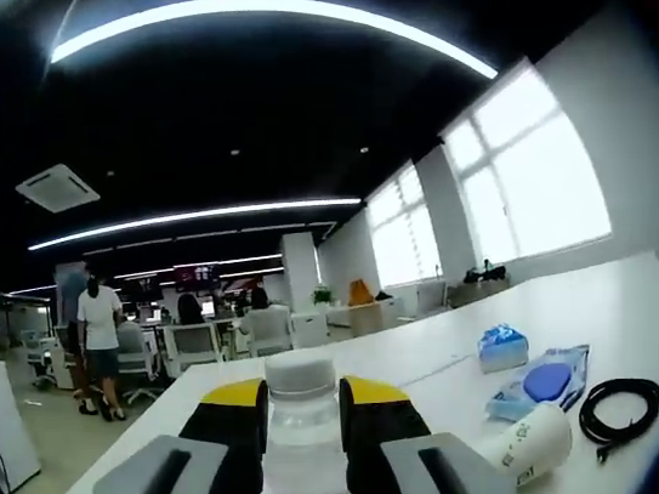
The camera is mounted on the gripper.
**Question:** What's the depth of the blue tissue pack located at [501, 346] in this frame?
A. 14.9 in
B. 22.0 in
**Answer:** A

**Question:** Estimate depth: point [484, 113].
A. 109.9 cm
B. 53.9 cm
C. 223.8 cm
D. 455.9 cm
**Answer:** C

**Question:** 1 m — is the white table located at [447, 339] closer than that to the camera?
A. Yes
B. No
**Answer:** A

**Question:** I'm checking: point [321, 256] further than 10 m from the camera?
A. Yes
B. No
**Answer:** B

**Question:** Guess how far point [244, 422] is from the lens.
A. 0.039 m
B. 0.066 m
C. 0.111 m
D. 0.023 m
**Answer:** B

